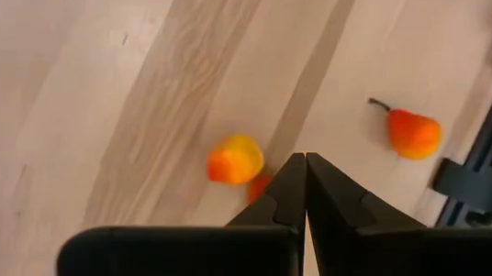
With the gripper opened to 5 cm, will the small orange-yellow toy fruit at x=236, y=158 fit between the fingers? Yes.
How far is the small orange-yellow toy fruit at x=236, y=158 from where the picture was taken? It's about 16.4 cm away.
